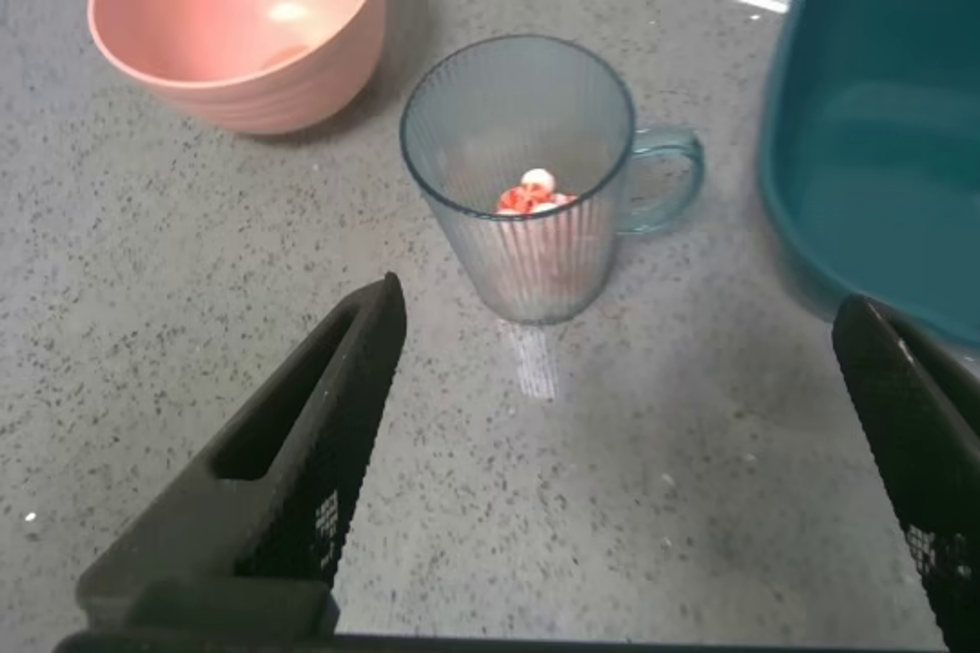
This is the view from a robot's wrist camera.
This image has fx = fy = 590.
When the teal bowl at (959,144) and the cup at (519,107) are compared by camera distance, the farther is the teal bowl.
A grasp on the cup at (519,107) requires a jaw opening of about 0.097 m.
